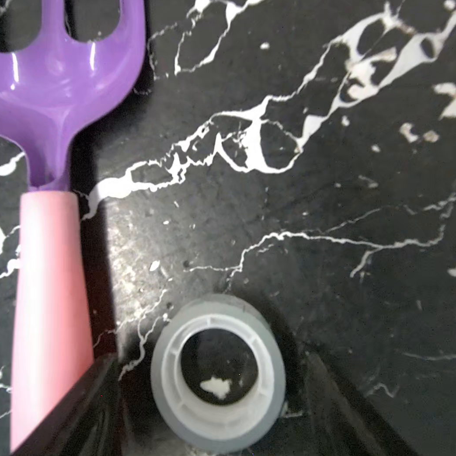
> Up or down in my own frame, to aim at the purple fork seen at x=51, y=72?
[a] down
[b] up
b
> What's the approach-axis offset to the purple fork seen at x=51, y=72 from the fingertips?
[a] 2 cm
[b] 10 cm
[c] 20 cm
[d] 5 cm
d
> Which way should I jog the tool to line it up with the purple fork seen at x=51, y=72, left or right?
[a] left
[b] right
a
